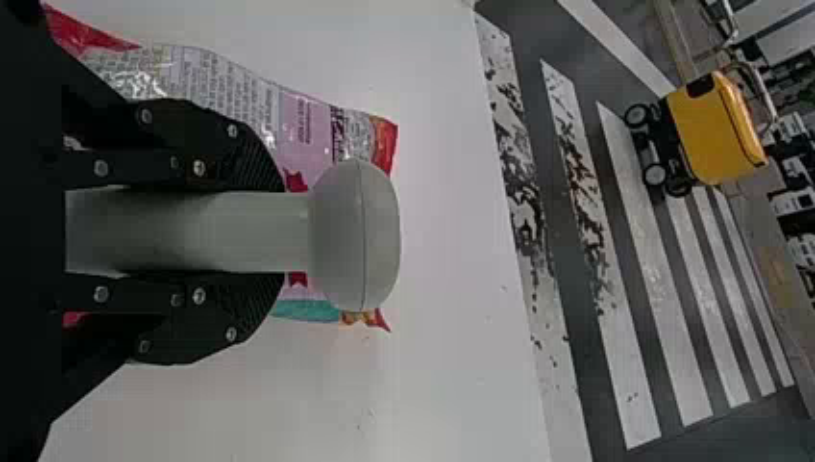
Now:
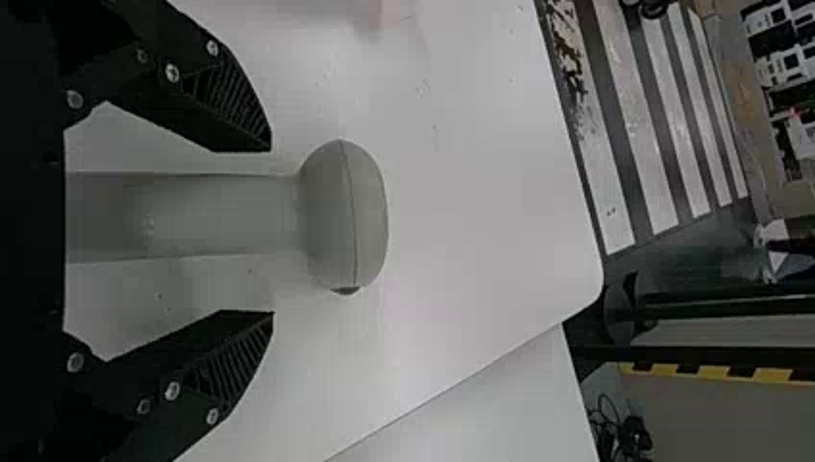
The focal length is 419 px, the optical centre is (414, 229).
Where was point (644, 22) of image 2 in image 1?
[669, 199]
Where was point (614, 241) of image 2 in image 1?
[635, 433]
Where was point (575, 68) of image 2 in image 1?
[597, 241]
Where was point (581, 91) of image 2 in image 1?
[603, 263]
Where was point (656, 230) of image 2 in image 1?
[686, 421]
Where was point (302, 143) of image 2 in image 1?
out of view
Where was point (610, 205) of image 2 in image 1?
[631, 388]
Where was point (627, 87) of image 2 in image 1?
[651, 261]
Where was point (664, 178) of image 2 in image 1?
[693, 359]
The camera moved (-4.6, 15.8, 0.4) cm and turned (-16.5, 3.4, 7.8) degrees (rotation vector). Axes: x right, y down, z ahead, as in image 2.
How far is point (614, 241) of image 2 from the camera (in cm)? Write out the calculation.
In image 1: (635, 433)
Lens distortion: small
Without the rotation = (635, 433) rotated by (16.5, -3.4, -7.8) degrees = (603, 270)
Parallax in y = 270 - 241 = 29 px
Pixels from centre = 270 - 229 = 41 px
Depth = (focal length · move down - pixels from centre · move ahead) / parallax = (419 · 15.8 - 41 · 0.4) / 29 = (6620.2 - 16.4) / 29 = 6603.8 / 29 = 227.7 cm
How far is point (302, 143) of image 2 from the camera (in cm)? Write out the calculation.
In image 1: out of view, so can't triangulate
Depth ≈ 24.1 cm
